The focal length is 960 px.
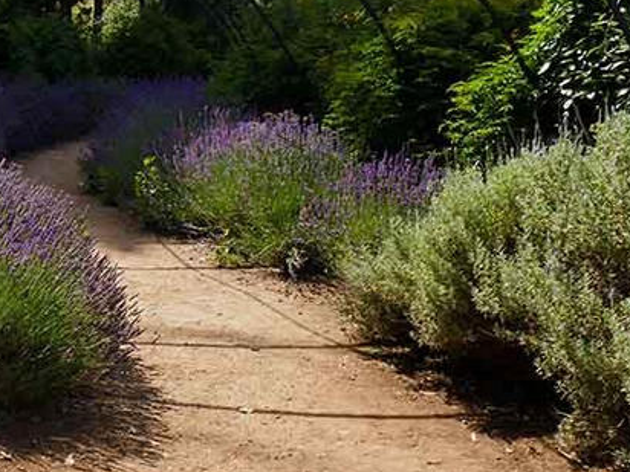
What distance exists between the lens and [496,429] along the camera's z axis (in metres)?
4.17

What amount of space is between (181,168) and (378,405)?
400cm

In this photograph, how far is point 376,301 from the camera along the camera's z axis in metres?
4.99

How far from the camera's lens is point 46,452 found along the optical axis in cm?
357

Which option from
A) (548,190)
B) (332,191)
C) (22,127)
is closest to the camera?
(548,190)

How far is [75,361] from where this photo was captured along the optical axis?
3871mm

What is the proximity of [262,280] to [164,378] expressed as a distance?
1.92 meters

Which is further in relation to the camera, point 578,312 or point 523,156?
point 523,156

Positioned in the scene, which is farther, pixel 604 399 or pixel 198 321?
pixel 198 321

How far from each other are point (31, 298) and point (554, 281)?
201cm

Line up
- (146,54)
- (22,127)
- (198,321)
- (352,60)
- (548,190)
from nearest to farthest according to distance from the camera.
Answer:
1. (548,190)
2. (198,321)
3. (352,60)
4. (22,127)
5. (146,54)

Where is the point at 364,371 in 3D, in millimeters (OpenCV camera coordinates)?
(232, 660, 4822)

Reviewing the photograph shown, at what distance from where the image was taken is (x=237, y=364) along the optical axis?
15.8ft

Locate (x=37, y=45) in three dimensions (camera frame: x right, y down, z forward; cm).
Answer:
(-447, -308, 1487)

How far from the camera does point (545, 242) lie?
4.22 meters

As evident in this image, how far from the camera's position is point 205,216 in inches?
294

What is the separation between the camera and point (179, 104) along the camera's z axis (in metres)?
10.3

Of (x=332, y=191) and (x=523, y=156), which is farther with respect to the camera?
(x=332, y=191)

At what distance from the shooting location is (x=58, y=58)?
49.5 feet

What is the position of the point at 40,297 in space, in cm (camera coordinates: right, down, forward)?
(-110, 25, 378)

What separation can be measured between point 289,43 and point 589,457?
23.3 feet

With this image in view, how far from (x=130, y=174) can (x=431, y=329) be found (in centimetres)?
511

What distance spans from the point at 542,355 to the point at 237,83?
23.2 ft
